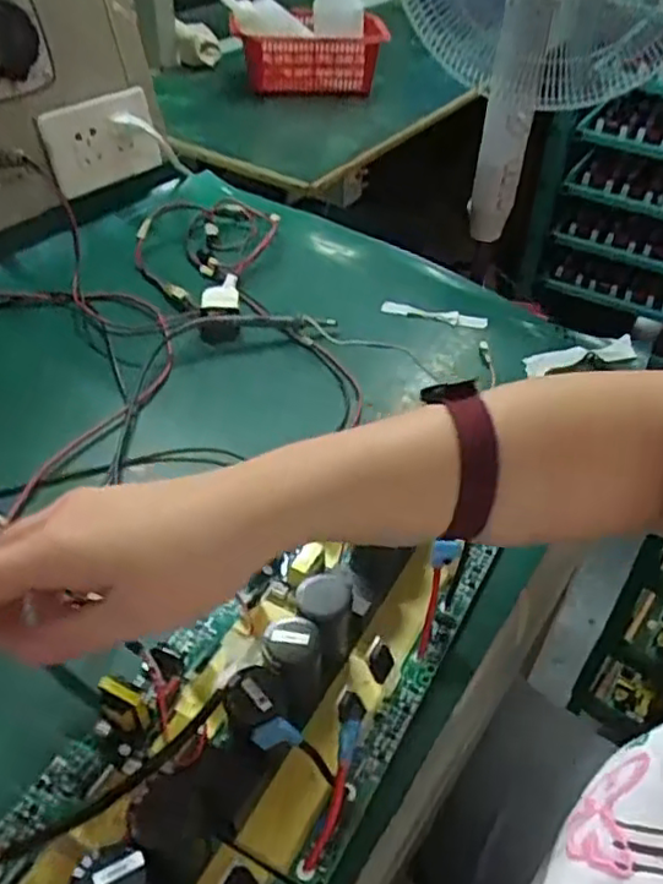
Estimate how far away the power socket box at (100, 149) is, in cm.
70.3
